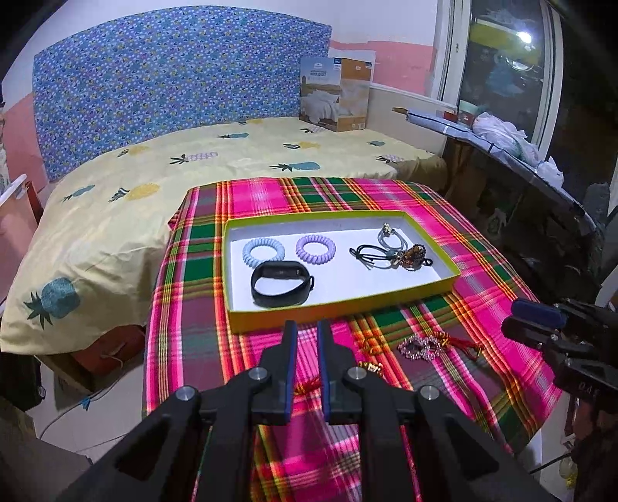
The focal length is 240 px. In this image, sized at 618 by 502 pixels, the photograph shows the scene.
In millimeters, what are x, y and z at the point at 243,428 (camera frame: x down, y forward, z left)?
(44, 52, 17)

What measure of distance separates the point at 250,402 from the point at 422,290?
23.6 cm

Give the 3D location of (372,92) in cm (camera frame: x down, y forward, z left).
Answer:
(-118.3, 127.0, -45.9)

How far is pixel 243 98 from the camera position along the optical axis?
3.876 ft

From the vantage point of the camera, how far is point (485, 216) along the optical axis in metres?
1.13

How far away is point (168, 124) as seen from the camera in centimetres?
100.1

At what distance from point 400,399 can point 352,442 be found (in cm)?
12.2

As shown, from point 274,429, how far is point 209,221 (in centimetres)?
29.8

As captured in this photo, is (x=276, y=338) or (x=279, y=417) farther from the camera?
(x=276, y=338)

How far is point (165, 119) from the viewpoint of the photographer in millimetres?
971

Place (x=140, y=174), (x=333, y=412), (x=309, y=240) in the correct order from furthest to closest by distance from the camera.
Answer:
(x=140, y=174)
(x=309, y=240)
(x=333, y=412)

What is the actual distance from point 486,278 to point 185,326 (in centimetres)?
43.5

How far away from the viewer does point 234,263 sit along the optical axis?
28.1 centimetres

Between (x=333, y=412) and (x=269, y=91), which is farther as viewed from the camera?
(x=269, y=91)

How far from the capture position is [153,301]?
228 millimetres

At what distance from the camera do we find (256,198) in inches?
16.09

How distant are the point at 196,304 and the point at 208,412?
189mm

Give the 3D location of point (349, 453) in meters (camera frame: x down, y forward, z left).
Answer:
(0.145, 0.138, -0.034)

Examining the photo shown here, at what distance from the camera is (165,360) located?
17.7 centimetres

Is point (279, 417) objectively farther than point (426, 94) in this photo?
No

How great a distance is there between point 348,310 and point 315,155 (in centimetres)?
79.8

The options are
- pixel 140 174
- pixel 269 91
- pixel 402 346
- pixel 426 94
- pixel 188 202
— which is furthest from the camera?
pixel 269 91

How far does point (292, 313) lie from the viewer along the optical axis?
0.684 feet
